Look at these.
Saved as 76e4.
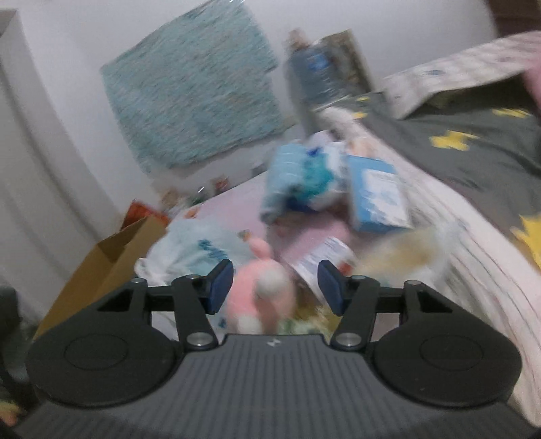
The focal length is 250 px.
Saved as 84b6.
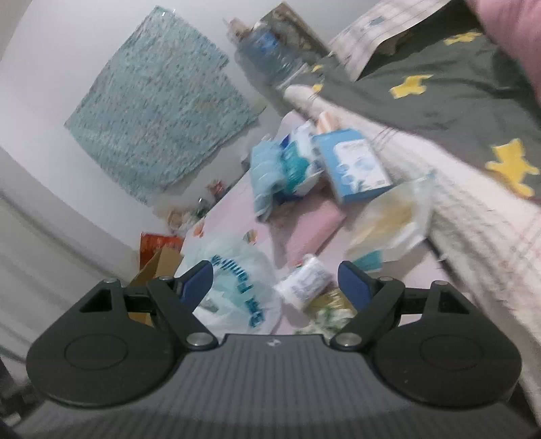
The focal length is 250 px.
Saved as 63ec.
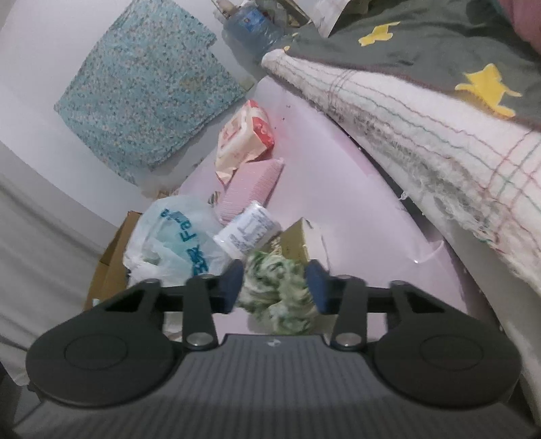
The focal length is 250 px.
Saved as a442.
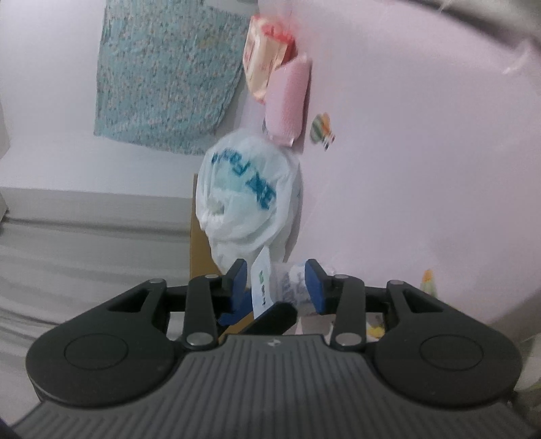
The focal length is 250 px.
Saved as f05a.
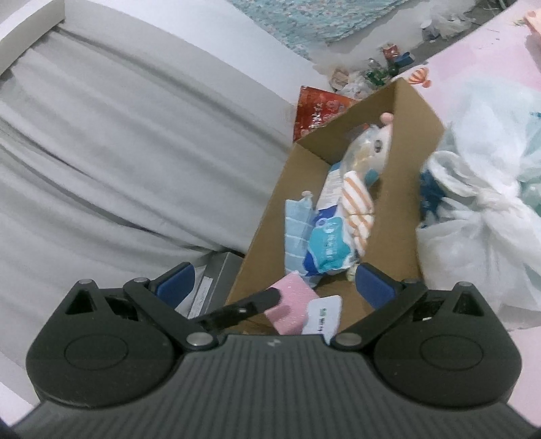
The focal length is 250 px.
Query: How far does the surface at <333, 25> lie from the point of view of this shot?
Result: 128.0 cm
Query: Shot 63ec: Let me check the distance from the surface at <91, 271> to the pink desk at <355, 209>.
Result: 183.0 cm
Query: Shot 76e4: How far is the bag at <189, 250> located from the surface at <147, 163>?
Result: 180.8 cm
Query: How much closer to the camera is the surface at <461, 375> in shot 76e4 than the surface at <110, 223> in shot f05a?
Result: 113.6 cm
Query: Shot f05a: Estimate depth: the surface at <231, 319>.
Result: 22.2 cm
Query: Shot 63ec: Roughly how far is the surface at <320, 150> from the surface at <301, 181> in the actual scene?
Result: 4.0 cm
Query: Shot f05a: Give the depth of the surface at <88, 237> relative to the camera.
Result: 109.3 cm
